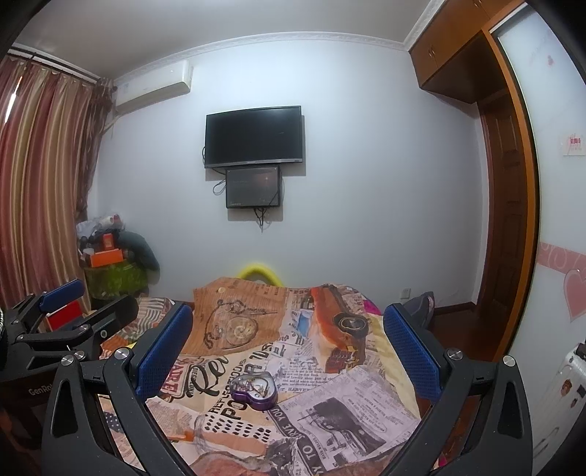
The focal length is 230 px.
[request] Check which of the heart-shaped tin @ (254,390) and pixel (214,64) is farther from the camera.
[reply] pixel (214,64)
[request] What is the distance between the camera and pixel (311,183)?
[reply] 1.58 m
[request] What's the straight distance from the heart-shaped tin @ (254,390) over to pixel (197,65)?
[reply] 2.29 m
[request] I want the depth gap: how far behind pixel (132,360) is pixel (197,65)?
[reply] 1.39 m
